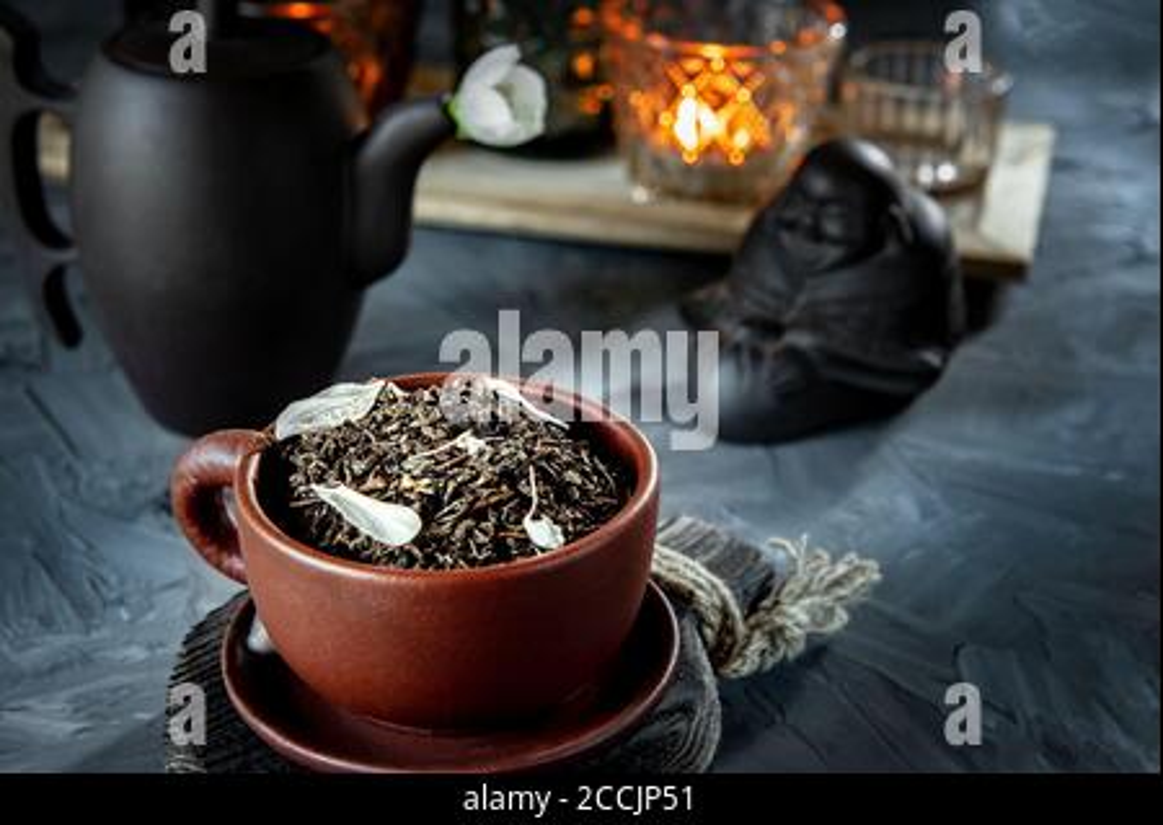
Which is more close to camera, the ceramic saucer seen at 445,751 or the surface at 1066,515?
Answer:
ceramic saucer seen at 445,751
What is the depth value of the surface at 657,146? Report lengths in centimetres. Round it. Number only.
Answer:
94
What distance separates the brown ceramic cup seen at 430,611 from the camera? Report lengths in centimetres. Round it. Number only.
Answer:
54
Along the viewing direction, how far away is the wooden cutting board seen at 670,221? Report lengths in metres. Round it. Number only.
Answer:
0.92
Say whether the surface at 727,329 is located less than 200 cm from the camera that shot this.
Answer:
yes
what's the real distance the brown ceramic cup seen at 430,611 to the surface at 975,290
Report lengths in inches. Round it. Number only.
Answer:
17
